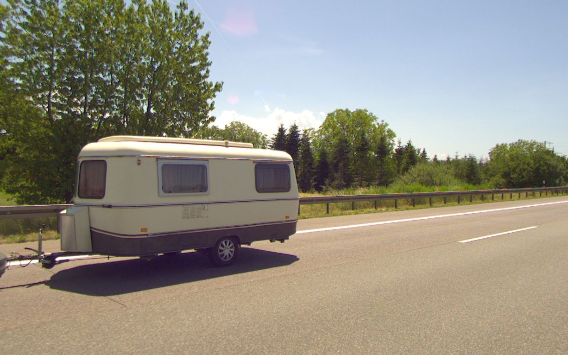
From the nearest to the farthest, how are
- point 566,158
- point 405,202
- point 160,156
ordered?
point 160,156 < point 405,202 < point 566,158

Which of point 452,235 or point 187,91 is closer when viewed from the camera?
point 452,235

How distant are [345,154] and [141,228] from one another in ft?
161

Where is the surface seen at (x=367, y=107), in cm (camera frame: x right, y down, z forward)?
(1227, -1004, 7105)

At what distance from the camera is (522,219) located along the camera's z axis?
18139mm

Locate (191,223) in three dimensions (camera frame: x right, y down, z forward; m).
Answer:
(-1.49, 0.71, 7.28)

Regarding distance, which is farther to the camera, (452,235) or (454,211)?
(454,211)

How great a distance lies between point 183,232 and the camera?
7127mm

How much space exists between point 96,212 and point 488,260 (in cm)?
701

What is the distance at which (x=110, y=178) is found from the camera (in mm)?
7264

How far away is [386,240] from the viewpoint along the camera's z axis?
1154 centimetres

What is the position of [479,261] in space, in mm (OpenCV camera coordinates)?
(3498, 1456, 8873)

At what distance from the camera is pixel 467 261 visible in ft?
29.1

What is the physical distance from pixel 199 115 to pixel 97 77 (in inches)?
172

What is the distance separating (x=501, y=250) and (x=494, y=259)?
46.9 inches

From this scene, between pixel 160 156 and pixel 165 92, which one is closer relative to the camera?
pixel 160 156

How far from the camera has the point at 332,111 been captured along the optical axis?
225ft

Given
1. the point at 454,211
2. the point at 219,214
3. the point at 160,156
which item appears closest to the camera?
the point at 160,156

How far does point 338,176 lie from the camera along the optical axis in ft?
186

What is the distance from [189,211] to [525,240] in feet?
28.5

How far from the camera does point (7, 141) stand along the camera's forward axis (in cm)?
1616

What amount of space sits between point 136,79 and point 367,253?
35.7 ft

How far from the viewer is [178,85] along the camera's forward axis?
20376 mm
